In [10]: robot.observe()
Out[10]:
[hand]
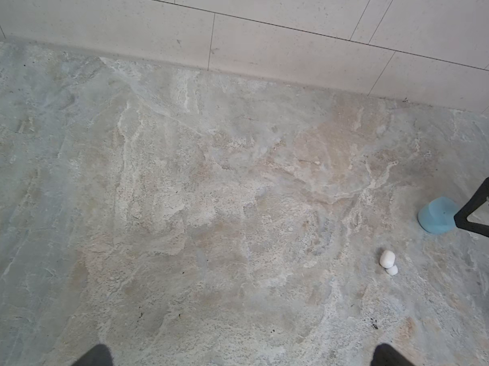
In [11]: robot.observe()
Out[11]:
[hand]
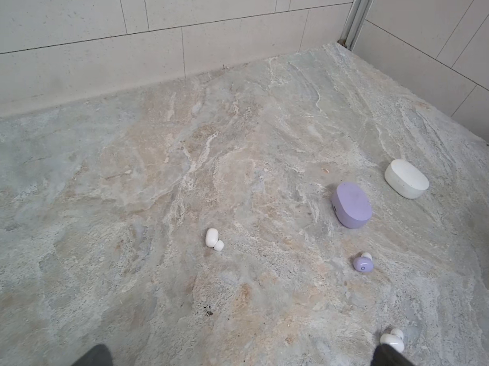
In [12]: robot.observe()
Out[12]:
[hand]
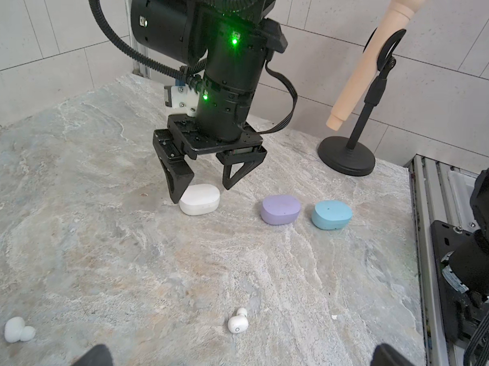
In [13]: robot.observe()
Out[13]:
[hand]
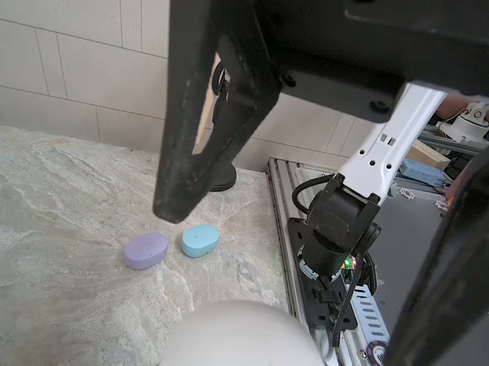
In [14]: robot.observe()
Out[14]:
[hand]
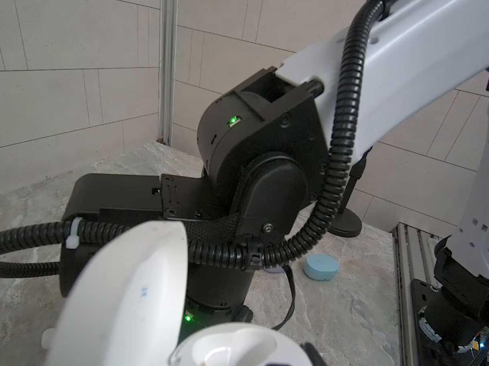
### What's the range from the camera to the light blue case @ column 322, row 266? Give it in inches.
It's 18.0 inches away.

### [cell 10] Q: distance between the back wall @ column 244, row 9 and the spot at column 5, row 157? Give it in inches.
approx 14.6 inches

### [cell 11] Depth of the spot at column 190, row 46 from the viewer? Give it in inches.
Roughly 21.2 inches.

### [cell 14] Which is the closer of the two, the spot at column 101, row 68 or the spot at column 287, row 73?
That's the spot at column 287, row 73.

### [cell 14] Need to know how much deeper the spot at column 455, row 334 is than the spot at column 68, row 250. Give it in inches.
Looks like 9.2 inches.

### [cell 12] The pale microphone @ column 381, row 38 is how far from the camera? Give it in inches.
16.4 inches.

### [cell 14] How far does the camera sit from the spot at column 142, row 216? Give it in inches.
Roughly 5.9 inches from the viewpoint.

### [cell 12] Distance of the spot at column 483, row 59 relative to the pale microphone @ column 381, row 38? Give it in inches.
Close to 9.1 inches.

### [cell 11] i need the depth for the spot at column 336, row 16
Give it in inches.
Roughly 27.5 inches from the viewpoint.

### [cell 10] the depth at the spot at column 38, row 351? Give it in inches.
Somewhere near 8.0 inches.

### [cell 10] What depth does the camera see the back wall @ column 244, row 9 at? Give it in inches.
Looks like 17.2 inches.

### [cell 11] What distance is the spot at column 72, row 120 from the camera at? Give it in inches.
It's roughly 16.6 inches from the lens.

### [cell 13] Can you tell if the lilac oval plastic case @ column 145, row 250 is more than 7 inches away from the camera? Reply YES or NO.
YES

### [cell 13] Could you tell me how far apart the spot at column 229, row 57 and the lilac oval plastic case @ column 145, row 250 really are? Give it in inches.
~12.8 inches

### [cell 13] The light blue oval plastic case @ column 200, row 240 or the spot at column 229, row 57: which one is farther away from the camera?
The light blue oval plastic case @ column 200, row 240 is more distant.

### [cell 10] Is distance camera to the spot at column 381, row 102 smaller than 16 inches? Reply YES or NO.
NO

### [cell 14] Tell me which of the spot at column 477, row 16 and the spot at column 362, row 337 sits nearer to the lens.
The spot at column 477, row 16, by the look of it.

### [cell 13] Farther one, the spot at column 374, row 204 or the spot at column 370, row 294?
The spot at column 370, row 294 is the more distant one.

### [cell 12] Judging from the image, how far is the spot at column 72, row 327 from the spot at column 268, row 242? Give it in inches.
approx 9.5 inches

